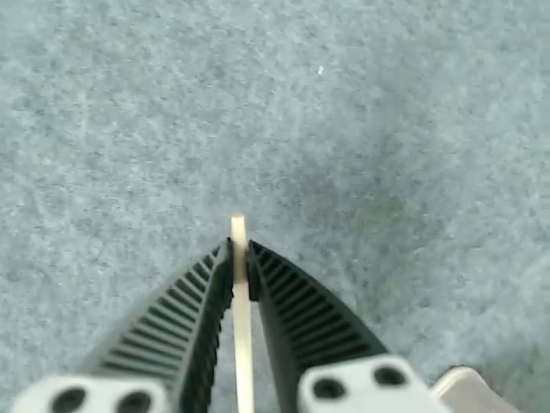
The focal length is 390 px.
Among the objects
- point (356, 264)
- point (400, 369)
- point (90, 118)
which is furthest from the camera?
point (356, 264)

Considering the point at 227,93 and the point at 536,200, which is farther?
the point at 536,200

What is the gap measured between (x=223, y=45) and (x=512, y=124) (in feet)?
0.60

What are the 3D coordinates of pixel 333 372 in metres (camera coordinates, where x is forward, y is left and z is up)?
(0.073, -0.011, -0.031)

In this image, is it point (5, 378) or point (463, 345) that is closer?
point (5, 378)

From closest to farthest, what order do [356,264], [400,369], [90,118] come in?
[400,369], [90,118], [356,264]

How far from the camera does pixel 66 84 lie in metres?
0.19

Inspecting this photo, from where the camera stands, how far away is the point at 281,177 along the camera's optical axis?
21.9 cm

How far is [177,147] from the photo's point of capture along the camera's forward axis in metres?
0.20

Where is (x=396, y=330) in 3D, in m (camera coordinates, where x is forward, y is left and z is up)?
(0.247, -0.078, -0.078)

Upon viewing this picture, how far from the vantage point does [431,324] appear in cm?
25.2

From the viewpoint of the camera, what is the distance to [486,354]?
264 millimetres

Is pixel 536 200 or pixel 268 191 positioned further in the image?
pixel 536 200

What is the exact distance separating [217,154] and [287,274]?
4.53 inches

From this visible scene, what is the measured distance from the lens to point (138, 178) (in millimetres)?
203

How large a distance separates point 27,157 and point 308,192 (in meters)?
0.14

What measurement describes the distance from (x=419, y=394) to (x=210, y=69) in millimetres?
180

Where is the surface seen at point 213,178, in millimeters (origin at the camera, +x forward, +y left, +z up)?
(211, 33, 16)

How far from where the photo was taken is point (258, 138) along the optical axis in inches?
8.38

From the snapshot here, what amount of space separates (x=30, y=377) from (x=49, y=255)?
68 mm

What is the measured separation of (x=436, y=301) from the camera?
25.1 centimetres

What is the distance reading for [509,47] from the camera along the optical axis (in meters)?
0.24

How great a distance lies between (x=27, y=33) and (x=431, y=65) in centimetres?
21.4
